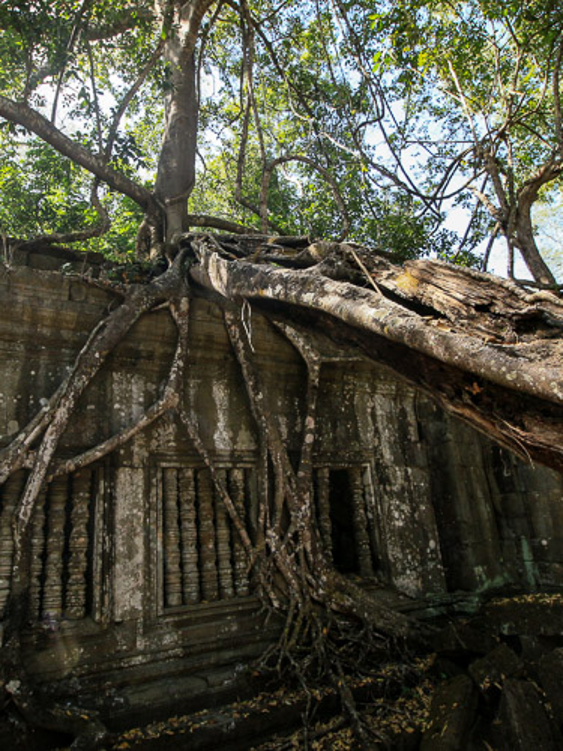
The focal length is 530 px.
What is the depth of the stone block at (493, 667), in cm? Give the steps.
Opposite edges: (476, 683), (519, 655)
Physical size ≈ 32.0 cm
Size in pixels = √((519 - 476)² + (683 - 655)²) = 51 px
Distance = focal length × physical size / size in pixels = 530 × 32.0 / 51 = 332.5 cm
